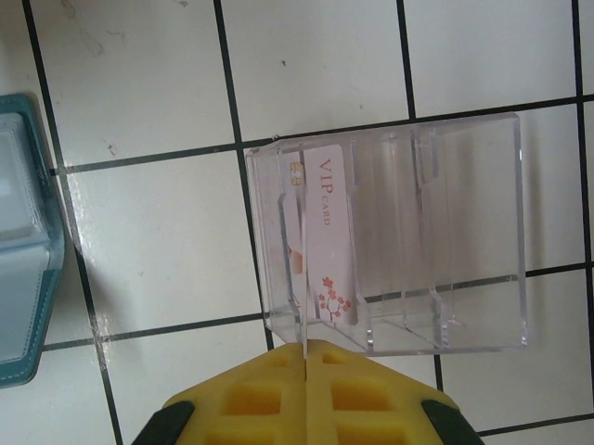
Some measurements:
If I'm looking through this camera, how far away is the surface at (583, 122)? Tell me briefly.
The distance from the camera to the surface at (583, 122) is 8.4 in.
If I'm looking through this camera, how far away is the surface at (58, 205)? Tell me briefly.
The distance from the camera to the surface at (58, 205) is 8.1 in.
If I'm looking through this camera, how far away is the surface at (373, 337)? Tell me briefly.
The distance from the camera to the surface at (373, 337) is 8.7 in.
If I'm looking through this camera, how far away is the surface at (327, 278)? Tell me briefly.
The distance from the camera to the surface at (327, 278) is 6.9 in.
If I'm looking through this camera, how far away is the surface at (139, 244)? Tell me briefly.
The distance from the camera to the surface at (139, 244) is 8.3 in.
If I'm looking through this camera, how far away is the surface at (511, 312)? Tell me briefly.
The distance from the camera to the surface at (511, 312) is 8.8 in.
